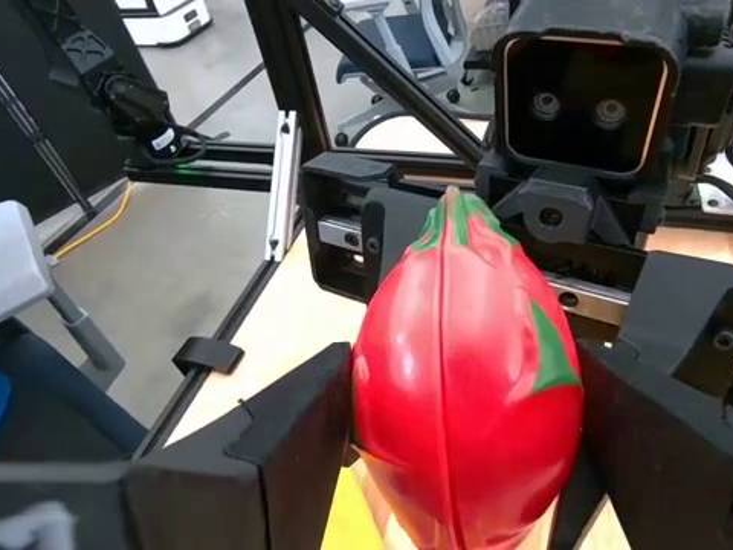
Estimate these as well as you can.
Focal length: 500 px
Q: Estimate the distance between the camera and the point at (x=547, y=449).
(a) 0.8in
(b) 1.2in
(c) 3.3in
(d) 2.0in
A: c
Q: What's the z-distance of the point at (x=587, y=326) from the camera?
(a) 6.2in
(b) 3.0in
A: a
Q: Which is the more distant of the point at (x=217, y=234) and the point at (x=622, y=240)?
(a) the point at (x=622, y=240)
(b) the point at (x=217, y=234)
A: b
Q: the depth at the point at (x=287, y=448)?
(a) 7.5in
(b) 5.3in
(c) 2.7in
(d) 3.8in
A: c
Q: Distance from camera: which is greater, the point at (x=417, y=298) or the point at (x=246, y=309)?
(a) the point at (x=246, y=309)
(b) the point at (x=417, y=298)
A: a
